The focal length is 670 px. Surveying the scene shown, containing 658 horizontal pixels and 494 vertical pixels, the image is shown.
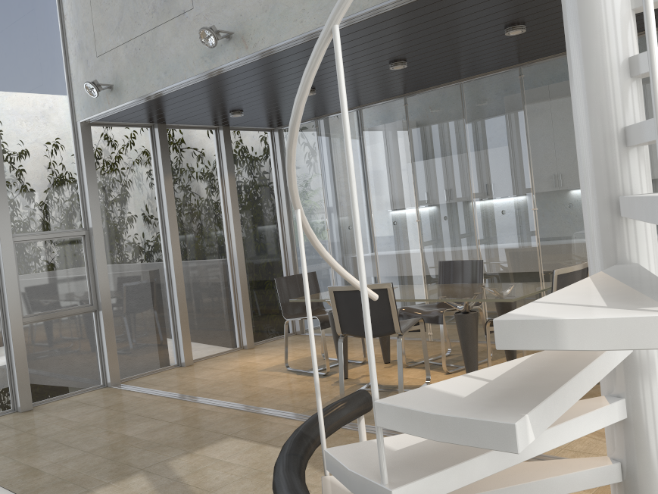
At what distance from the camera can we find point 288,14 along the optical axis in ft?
15.0

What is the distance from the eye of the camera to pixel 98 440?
493 cm

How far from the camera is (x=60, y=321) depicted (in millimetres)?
6482

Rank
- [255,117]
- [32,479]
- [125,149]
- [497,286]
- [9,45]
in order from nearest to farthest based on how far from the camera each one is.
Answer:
[32,479] → [497,286] → [9,45] → [125,149] → [255,117]

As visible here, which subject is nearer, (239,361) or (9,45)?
(9,45)

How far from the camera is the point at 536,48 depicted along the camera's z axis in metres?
5.76

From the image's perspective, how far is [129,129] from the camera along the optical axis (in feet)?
23.5

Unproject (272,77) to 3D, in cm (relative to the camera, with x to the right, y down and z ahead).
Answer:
(-49, -144, 570)

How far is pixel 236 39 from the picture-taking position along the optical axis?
195 inches

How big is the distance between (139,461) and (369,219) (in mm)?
4235

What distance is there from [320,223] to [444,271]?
2.22 metres

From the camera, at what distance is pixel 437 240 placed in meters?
7.21

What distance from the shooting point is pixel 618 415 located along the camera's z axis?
201 cm

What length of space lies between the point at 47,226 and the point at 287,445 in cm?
501

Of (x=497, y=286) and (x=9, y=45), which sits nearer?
(x=497, y=286)

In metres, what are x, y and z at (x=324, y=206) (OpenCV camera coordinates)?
(-0.06, -0.50, 8.23)

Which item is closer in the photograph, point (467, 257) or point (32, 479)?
point (32, 479)

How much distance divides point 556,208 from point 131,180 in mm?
4332

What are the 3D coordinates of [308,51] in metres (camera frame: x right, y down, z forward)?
(-0.15, -1.45, 4.97)

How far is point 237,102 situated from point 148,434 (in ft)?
10.8

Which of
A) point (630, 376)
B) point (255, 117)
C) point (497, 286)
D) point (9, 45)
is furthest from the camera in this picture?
point (255, 117)

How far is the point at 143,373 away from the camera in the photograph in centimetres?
713

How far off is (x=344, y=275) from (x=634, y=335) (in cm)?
148
